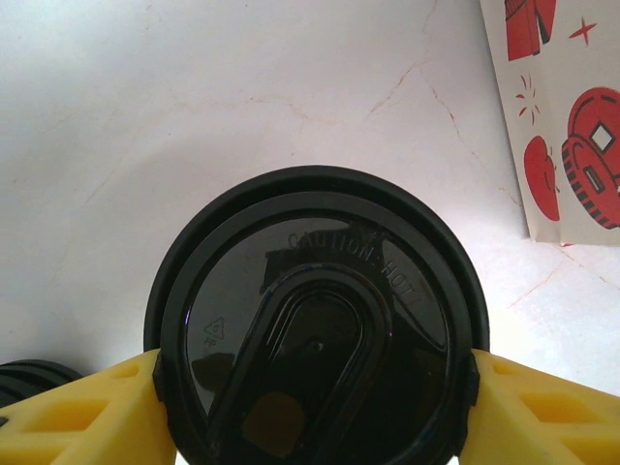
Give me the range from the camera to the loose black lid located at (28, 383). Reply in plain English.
It's about 17.5cm away.
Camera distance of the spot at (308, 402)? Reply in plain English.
The depth is 8.7cm.
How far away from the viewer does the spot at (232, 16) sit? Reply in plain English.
21.6cm from the camera.
